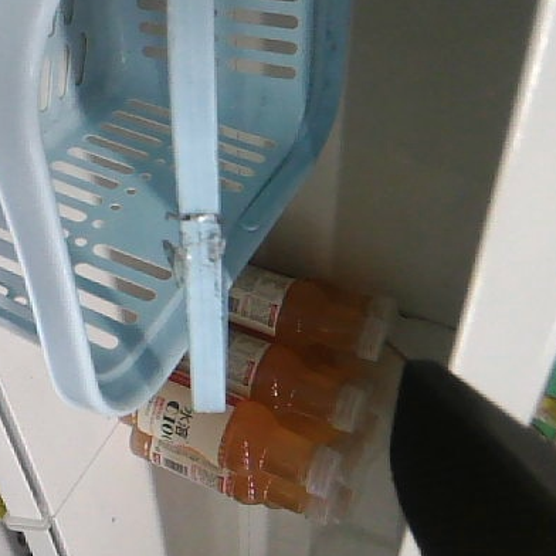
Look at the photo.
> Can you tell me the distance from the gripper's fingers to the basket at <31, 138>?
A. 3.9 cm
B. 2.3 cm
C. 11.8 cm
D. 6.8 cm
C
